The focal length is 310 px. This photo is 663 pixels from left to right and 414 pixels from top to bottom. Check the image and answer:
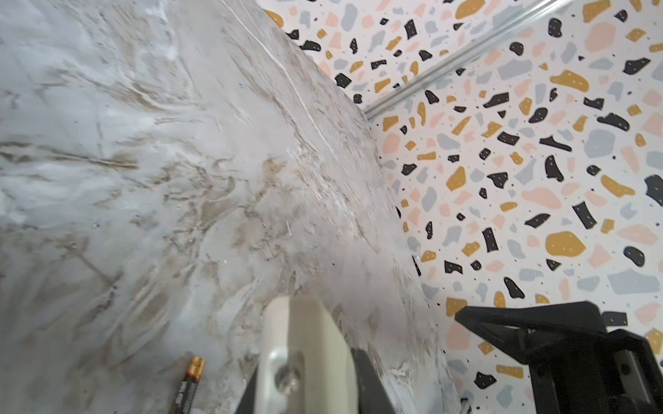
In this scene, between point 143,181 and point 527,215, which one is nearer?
point 143,181

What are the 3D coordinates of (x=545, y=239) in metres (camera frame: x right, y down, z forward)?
(0.469, 0.065, 0.729)

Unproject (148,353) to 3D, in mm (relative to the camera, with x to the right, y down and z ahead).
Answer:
(-114, 84, 189)

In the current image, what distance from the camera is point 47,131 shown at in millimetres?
178

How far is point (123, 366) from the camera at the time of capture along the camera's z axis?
0.175 metres

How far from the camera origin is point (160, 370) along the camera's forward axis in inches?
7.55

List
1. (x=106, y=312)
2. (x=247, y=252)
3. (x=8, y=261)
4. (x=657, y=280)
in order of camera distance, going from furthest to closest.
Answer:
(x=657, y=280), (x=247, y=252), (x=106, y=312), (x=8, y=261)

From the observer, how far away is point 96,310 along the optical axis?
17.1cm

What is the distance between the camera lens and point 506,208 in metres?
0.770

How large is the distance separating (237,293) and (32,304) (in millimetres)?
139

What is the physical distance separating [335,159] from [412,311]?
32.0cm

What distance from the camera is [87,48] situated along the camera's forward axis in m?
0.219

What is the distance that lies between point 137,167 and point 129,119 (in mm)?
38

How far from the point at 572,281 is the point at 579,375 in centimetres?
59.0

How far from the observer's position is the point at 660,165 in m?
0.664

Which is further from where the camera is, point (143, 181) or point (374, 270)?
point (374, 270)

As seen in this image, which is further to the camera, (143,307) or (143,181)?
(143,181)

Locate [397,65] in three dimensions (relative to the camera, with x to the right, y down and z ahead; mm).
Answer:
(169, -351, 824)

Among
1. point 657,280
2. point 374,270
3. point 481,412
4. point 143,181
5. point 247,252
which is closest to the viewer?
point 143,181

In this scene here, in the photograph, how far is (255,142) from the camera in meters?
0.370

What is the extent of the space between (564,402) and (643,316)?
0.615m

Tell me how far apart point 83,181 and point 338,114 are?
1.845ft

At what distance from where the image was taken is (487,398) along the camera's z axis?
726 mm
